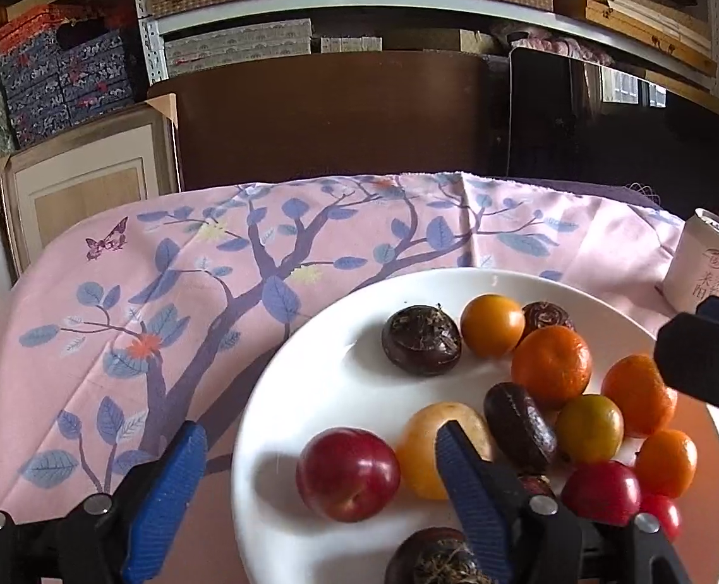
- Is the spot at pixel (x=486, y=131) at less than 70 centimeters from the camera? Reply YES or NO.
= NO
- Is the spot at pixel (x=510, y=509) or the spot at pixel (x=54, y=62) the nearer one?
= spot at pixel (x=510, y=509)
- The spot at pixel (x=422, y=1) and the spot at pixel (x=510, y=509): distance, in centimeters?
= 108.5
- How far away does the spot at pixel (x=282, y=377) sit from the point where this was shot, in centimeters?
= 18.0
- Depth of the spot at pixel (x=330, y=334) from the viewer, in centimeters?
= 20.9
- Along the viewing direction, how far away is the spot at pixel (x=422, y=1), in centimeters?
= 79.0
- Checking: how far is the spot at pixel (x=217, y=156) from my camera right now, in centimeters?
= 93.7
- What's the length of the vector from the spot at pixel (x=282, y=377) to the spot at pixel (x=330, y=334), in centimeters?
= 4.0
